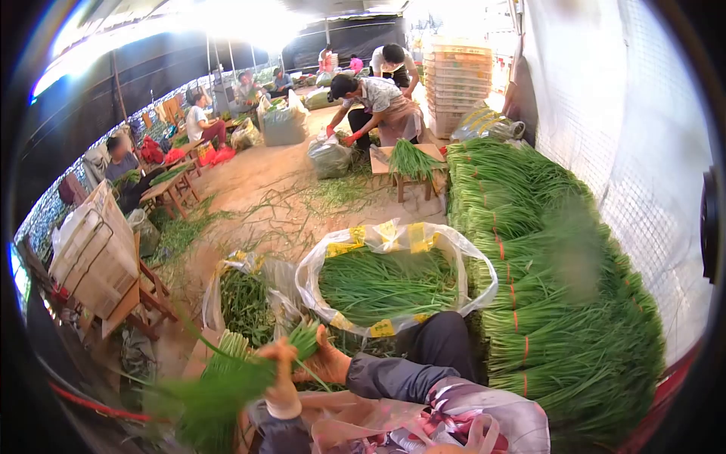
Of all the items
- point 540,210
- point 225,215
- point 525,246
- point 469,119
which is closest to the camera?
point 525,246

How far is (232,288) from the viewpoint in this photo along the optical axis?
0.91m

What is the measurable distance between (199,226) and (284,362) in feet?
6.09

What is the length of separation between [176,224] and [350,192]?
64.96 inches

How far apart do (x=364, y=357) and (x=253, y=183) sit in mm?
1994

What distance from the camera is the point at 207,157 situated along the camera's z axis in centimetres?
256.9

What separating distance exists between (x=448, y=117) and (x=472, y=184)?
1422mm

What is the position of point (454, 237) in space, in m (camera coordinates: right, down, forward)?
(0.277, 0.035, 0.687)

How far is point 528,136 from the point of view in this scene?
1.50 meters

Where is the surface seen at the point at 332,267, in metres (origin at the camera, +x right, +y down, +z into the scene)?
(-0.122, 0.153, 0.834)

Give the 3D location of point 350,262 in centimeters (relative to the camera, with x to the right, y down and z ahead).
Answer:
(-5.5, 13.2, 82.8)

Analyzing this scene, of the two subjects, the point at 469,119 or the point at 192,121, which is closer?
the point at 469,119

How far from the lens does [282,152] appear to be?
93.47 inches

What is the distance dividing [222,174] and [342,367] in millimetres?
2677

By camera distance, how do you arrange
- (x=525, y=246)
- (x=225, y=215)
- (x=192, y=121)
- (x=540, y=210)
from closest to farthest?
1. (x=525, y=246)
2. (x=540, y=210)
3. (x=225, y=215)
4. (x=192, y=121)

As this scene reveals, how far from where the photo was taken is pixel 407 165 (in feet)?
4.22

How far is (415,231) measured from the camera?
0.80 m

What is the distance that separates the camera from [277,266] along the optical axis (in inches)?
42.27

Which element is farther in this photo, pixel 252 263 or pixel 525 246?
pixel 252 263

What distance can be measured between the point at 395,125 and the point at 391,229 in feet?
3.94

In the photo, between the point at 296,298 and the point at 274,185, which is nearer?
the point at 296,298

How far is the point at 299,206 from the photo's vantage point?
160.0 centimetres

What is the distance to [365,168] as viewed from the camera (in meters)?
1.85
